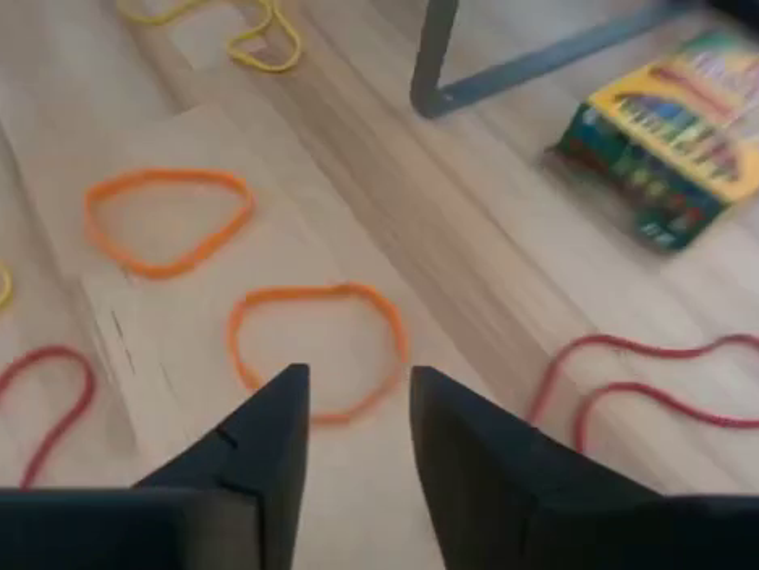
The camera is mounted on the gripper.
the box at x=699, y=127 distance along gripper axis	13.0 centimeters
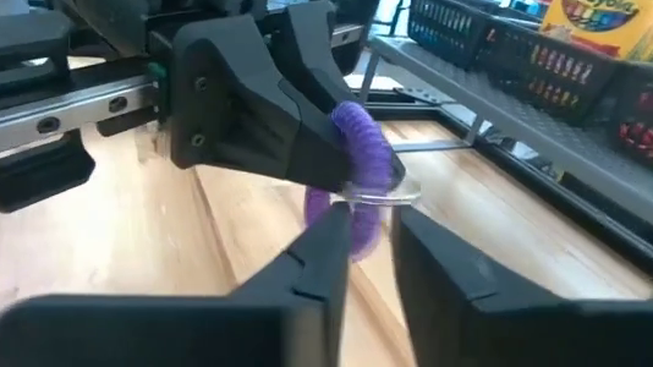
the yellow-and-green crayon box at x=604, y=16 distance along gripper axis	22.0 centimeters
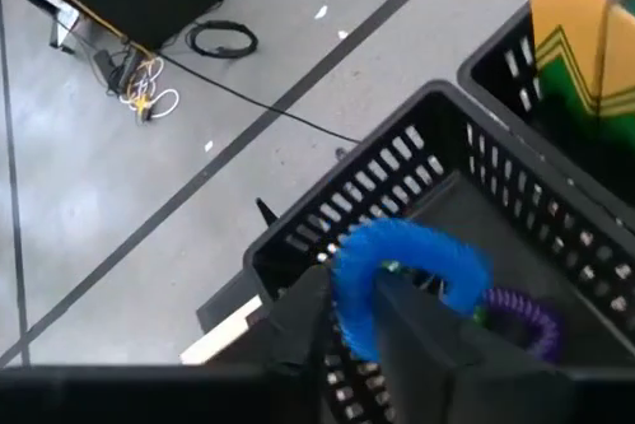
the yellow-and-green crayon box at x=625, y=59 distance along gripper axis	1.4 centimeters
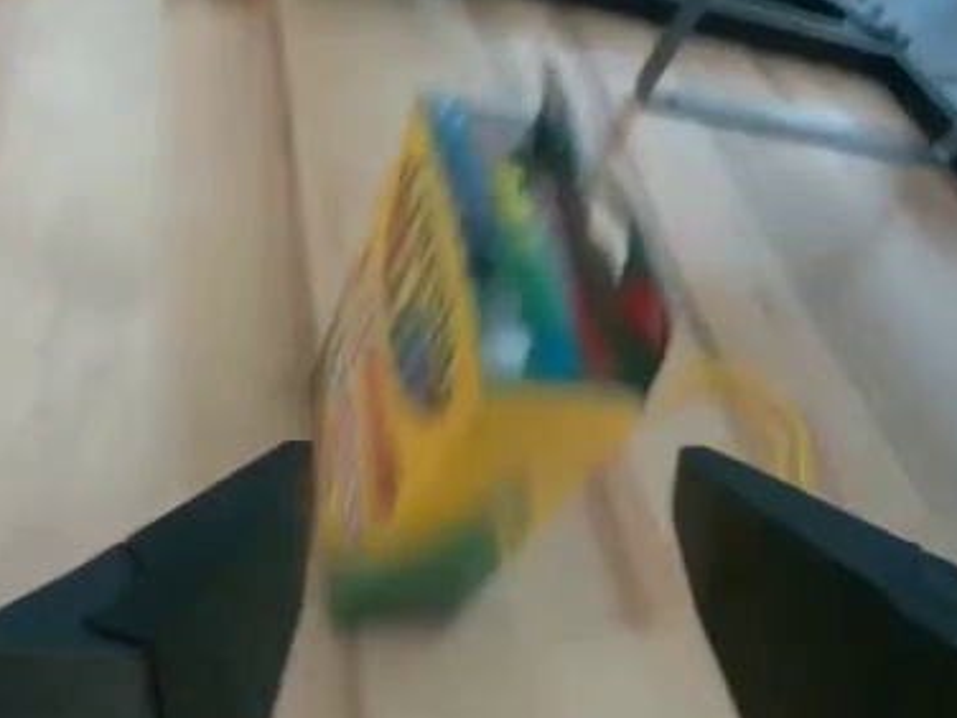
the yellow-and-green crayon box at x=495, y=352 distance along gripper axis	1.8 centimeters
